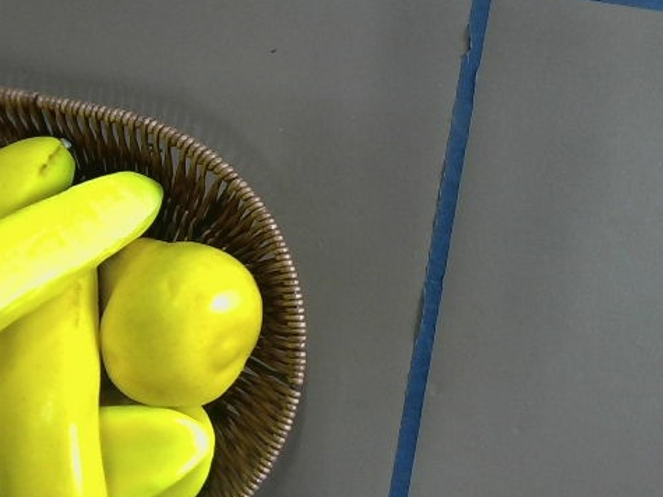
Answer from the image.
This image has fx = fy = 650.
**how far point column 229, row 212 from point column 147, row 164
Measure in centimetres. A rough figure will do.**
My estimate is 5 cm.

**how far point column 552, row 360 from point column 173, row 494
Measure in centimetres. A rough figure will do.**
My estimate is 20 cm.

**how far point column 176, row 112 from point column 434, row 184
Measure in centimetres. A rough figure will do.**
My estimate is 15 cm.

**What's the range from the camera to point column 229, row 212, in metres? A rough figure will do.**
It's 0.33 m away.

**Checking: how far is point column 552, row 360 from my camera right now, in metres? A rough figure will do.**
I'd say 0.35 m.

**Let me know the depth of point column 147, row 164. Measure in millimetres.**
It's roughly 341 mm from the lens.

